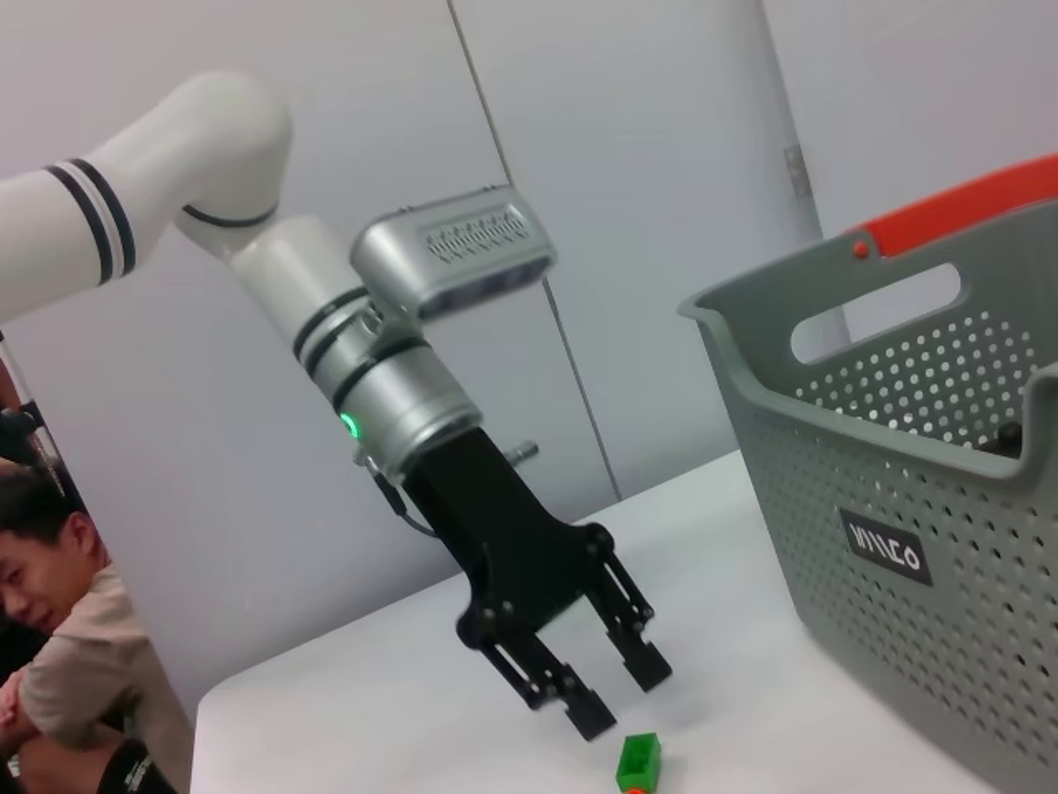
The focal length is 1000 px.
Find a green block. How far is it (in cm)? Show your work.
Position in the image: (640, 760)
Edges: (619, 763), (660, 763)
Size in the image = 660 − 619 = 41 px
True size ≈ 2.0 cm
Distance = focal length × true size ÷ size in the image = 1000 × 2.0 ÷ 41 = 48.8 cm
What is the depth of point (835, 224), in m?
0.86
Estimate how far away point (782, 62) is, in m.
0.84
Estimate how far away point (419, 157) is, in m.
0.81
